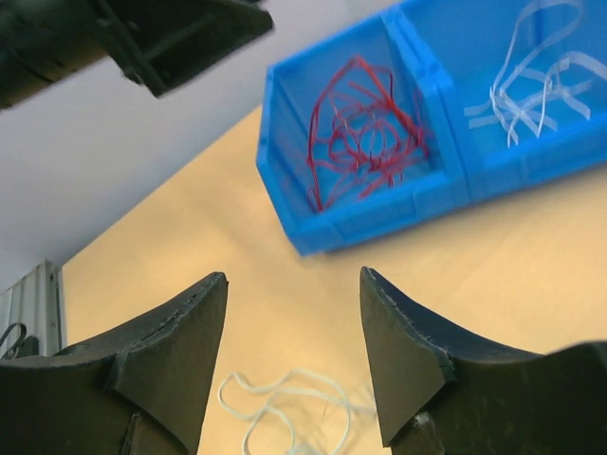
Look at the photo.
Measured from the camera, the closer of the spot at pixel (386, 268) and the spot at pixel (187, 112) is the spot at pixel (386, 268).
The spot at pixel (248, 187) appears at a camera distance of 50.9 cm.
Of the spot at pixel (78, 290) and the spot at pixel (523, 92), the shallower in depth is the spot at pixel (523, 92).
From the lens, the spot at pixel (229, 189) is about 52.9 cm away.
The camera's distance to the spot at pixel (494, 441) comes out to 5.0 cm.
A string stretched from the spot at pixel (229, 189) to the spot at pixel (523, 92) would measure 37.3 cm.
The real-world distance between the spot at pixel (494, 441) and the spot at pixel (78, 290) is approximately 60.0 cm.
